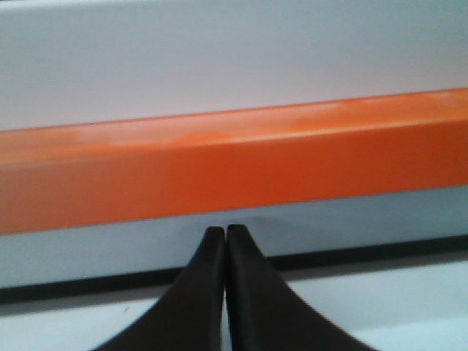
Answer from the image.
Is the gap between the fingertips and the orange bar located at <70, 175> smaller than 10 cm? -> Yes
